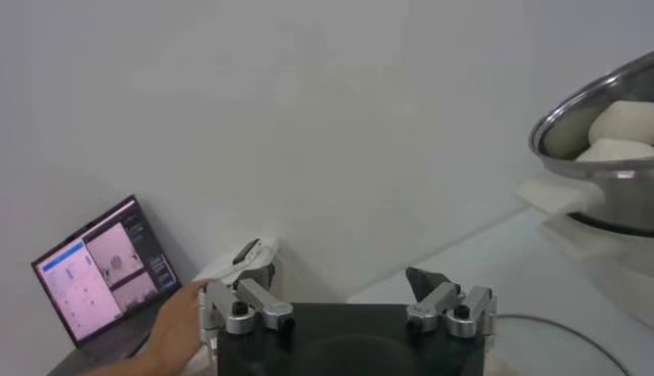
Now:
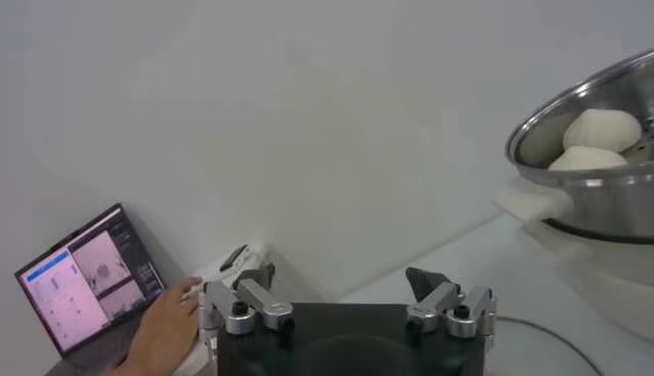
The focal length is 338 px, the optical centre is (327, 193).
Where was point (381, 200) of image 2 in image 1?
[395, 195]
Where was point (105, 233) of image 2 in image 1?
[119, 225]
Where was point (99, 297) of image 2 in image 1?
[112, 289]
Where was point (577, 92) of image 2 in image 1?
[608, 82]
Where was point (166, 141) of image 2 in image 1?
[179, 134]
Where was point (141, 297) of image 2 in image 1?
[153, 289]
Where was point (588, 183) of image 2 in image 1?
[619, 175]
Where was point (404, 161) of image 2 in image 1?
[419, 156]
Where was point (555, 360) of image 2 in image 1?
[579, 360]
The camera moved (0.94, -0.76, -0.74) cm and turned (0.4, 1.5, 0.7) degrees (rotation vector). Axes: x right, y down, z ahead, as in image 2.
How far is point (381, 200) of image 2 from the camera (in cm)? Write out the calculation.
In image 1: (395, 195)
Lens distortion: small
With the camera's turn undone = (395, 195) rotated by (-0.4, -1.5, -0.7) degrees = (386, 197)
Parallax in x = 386 - 381 = 5 px, too small to triangulate
Estimated depth ≈ 69.9 cm
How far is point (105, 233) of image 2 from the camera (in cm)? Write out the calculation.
In image 1: (119, 225)
Lens distortion: small
With the camera's turn undone = (119, 225) rotated by (-0.4, -1.5, -0.7) degrees = (107, 231)
Parallax in x = 107 - 105 = 2 px, too small to triangulate
Estimated depth ≈ 78.1 cm
